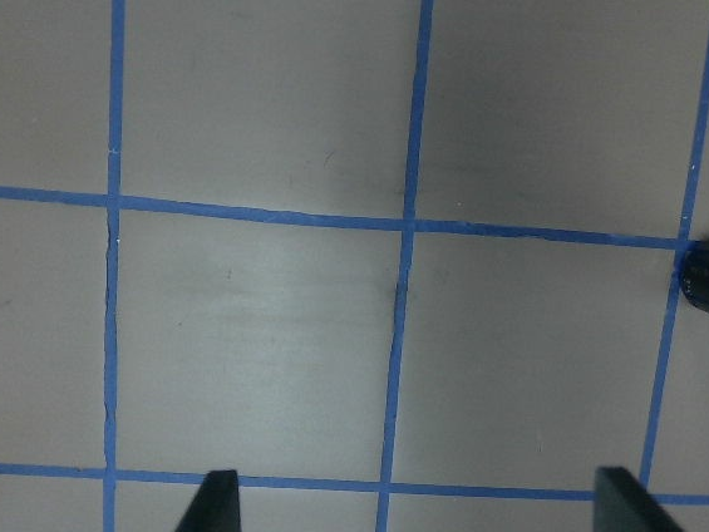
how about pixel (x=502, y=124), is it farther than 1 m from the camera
nope

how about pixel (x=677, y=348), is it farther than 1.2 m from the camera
nope

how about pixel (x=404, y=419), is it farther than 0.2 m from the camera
yep

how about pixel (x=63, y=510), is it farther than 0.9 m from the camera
nope

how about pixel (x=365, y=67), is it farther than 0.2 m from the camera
yep

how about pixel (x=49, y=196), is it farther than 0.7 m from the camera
nope

